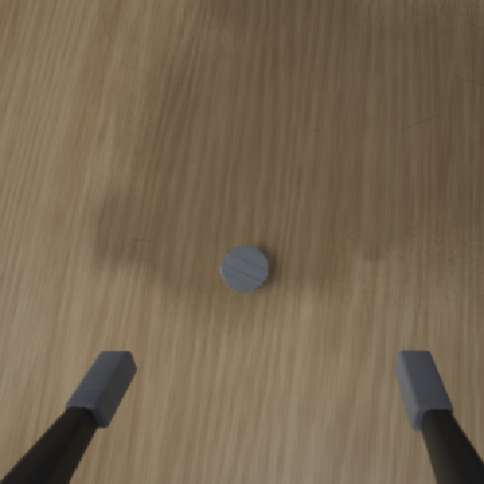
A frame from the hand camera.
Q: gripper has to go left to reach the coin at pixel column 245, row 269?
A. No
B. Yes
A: B
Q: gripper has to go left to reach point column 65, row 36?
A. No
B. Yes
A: B
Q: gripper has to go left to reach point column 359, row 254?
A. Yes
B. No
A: B
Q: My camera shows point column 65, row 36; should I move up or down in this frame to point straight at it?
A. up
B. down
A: A
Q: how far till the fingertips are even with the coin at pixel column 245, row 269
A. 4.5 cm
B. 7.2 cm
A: A
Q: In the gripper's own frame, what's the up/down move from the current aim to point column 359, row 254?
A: Up 0.4 cm
